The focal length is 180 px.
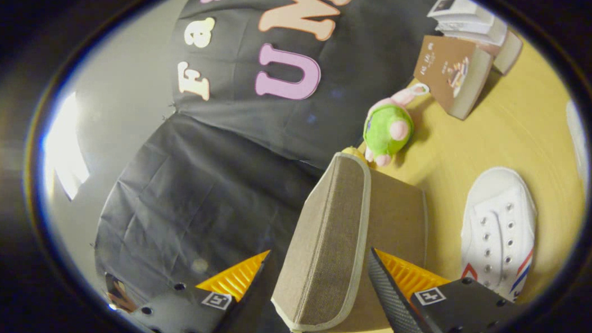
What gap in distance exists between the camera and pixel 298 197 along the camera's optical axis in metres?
1.001

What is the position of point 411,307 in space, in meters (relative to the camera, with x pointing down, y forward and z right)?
(0.076, 0.047, 0.051)

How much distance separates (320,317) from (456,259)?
214 mm

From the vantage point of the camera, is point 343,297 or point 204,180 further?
point 204,180

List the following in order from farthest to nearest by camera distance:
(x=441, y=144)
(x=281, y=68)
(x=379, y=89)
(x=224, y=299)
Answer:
(x=281, y=68) → (x=379, y=89) → (x=441, y=144) → (x=224, y=299)

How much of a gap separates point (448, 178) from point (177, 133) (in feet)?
5.082

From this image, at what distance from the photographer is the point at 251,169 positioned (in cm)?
105.9

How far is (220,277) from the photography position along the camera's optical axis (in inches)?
3.62

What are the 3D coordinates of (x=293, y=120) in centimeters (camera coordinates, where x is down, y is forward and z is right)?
(-29.0, 99.2, -1.8)

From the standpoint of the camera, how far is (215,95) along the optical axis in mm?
1067

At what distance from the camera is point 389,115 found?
36.8cm

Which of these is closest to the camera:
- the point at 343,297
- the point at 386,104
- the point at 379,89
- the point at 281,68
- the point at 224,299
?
the point at 224,299

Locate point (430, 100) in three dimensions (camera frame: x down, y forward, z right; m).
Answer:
(-0.207, 0.354, 0.332)

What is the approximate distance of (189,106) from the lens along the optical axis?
1.253 meters

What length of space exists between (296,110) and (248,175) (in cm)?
48.5

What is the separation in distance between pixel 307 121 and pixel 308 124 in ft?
0.078

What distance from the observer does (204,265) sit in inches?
27.27

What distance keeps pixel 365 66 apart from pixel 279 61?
1.285 feet

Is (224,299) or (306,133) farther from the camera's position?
(306,133)

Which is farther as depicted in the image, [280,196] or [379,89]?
[280,196]

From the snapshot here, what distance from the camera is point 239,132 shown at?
1.208m

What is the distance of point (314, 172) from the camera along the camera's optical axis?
1.123 meters

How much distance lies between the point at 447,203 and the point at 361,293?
8.68 inches
